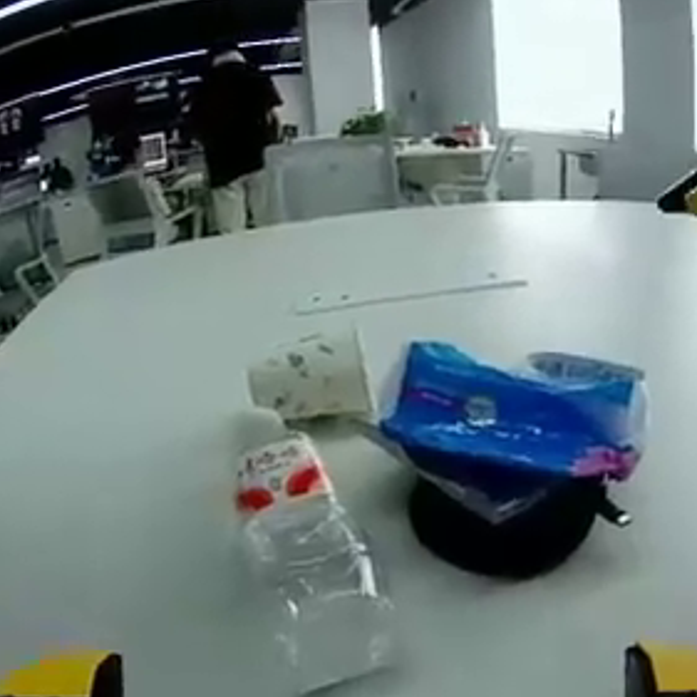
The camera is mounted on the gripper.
Query: With one ping from a sonar on the camera, would it pick up the echo off the cup after the one off the bottle at (x=311, y=556)?
Result: yes
Query: If an ultrasonic sensor beside the lens pinged both, which echo would return first: the cup or the bottle at (x=311, y=556)?
Result: the bottle
